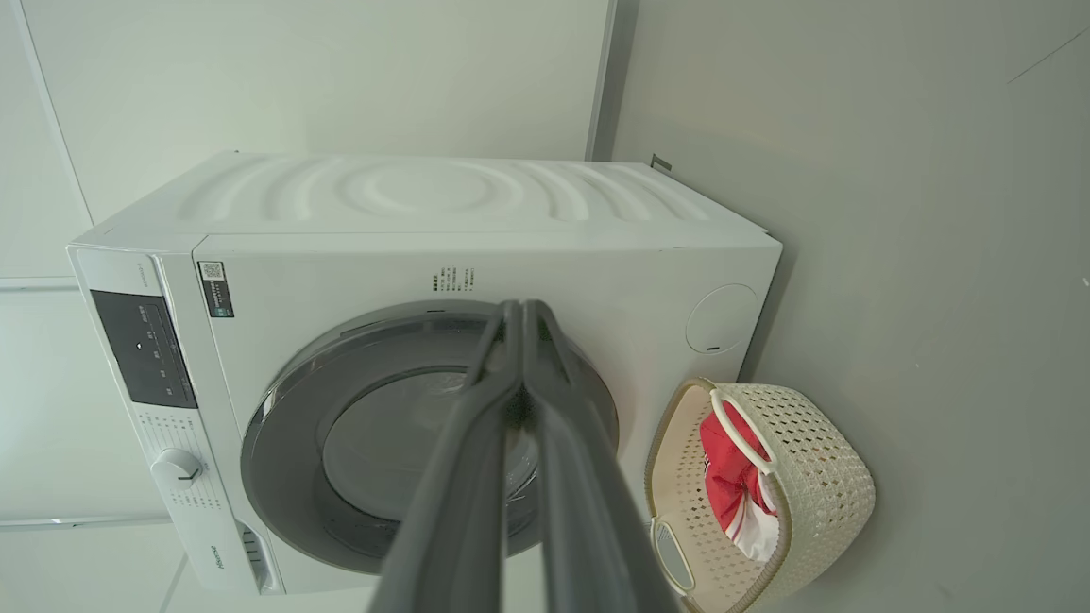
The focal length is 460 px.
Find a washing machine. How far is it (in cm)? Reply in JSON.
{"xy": [294, 283], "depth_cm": 49.4}
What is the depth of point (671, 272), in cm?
58.1
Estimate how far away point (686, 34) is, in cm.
87.8
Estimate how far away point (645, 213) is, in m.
0.683
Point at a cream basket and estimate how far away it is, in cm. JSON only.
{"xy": [823, 486], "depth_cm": 49.5}
